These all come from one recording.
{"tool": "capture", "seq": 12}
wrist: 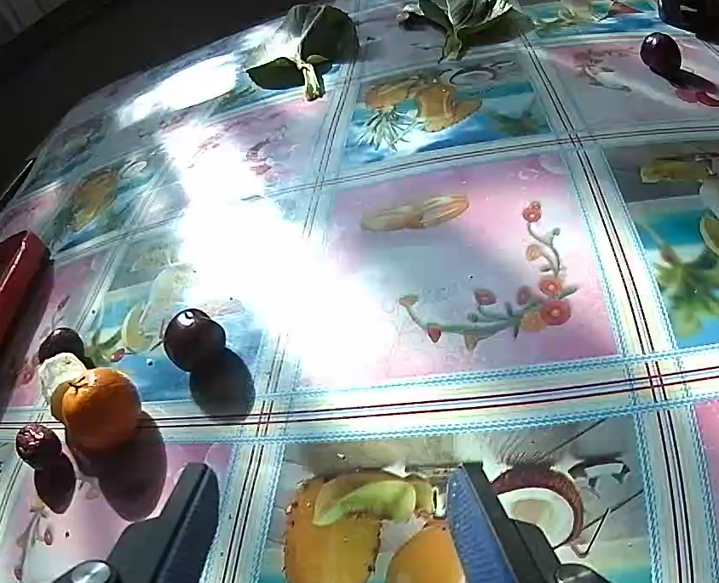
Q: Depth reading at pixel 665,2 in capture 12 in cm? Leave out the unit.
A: 32.0
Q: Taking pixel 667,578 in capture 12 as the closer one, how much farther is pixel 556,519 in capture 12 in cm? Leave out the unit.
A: 2.4
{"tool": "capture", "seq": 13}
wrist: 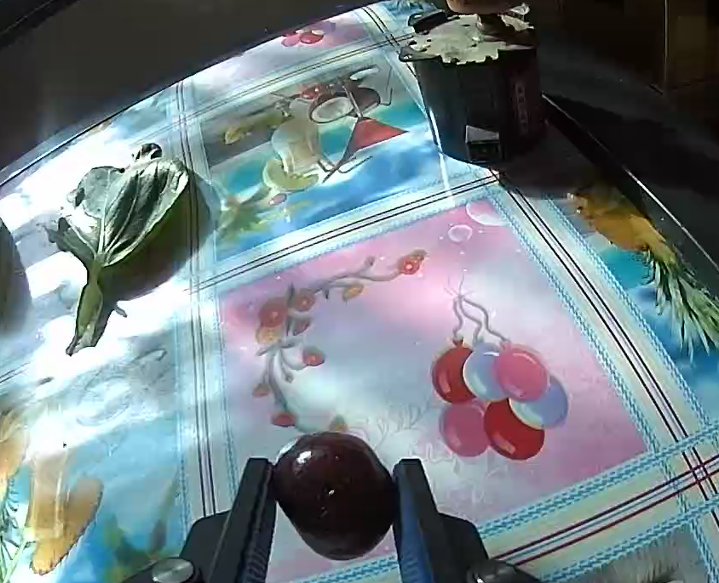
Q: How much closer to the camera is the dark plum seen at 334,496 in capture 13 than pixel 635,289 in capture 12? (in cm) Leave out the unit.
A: 7.6
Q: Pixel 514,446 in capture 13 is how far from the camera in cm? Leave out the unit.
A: 14.0
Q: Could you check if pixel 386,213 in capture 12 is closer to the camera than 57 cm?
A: Yep.
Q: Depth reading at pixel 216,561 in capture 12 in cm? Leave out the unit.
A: 15.5
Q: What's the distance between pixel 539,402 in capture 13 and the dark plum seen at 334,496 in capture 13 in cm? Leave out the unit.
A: 7.3
